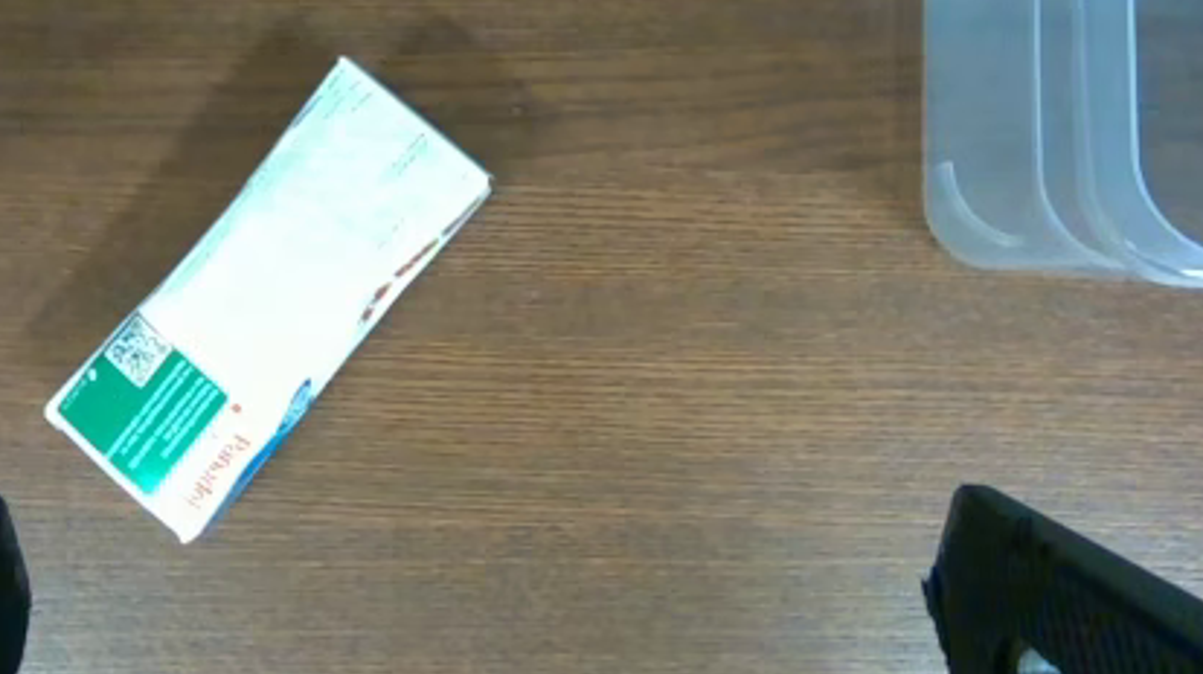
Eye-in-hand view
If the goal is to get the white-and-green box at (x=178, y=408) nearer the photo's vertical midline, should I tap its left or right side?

left

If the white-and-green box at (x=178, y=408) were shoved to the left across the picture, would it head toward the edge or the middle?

the edge

